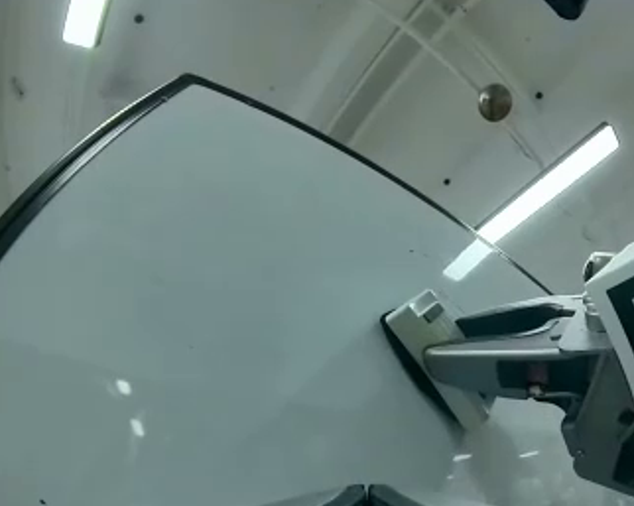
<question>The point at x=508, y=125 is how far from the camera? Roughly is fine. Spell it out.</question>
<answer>two hundred seventeen centimetres</answer>
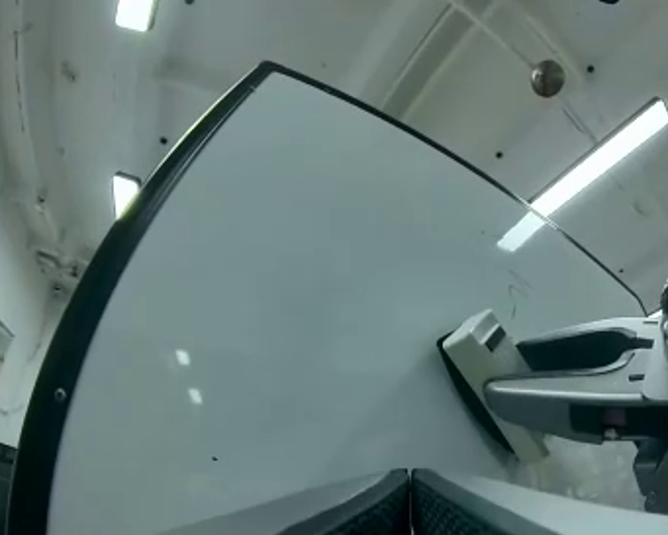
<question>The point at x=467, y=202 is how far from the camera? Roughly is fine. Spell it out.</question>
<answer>forty centimetres</answer>
